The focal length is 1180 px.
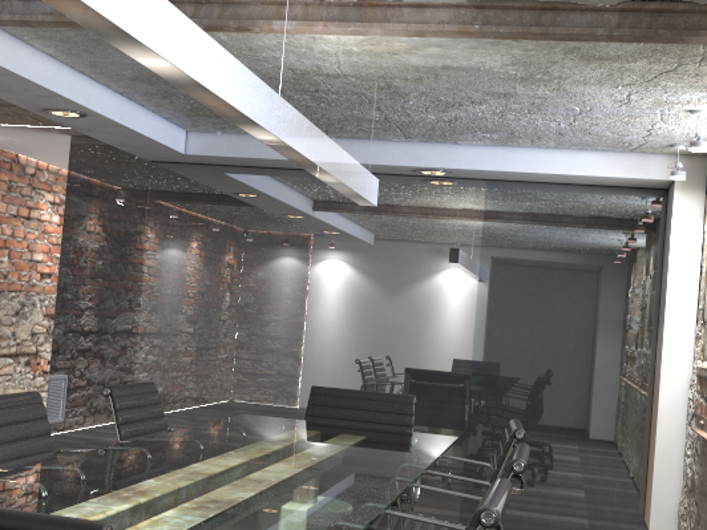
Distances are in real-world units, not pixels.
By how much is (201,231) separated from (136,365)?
0.92 metres

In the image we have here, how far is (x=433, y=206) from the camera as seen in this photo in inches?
271

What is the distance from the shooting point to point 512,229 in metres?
6.78

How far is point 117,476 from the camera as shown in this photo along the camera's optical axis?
291 centimetres

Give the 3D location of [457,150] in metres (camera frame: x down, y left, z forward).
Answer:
(-0.62, -0.56, 6.47)

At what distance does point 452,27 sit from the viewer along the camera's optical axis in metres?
3.66

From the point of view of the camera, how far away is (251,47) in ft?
14.7

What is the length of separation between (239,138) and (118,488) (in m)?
4.16

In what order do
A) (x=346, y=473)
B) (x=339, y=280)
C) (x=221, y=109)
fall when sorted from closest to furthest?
(x=221, y=109)
(x=346, y=473)
(x=339, y=280)

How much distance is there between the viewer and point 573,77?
4.61 meters

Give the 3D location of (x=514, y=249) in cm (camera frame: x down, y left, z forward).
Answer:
(-9, -91, 677)

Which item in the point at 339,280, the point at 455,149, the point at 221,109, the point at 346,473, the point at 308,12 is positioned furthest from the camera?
the point at 339,280

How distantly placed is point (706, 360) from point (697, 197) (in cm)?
90

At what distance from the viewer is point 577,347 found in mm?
6678

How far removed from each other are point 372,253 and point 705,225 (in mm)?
1850

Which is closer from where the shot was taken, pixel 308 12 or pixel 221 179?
pixel 308 12

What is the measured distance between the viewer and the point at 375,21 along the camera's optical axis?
3.74m

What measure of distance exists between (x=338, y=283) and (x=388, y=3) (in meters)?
3.39

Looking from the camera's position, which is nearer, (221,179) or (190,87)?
(190,87)

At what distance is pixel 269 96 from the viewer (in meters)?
3.09

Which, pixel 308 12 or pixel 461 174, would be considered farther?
pixel 461 174

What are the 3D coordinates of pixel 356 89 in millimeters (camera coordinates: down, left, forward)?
(-765, -13, 5159)

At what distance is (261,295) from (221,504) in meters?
4.42
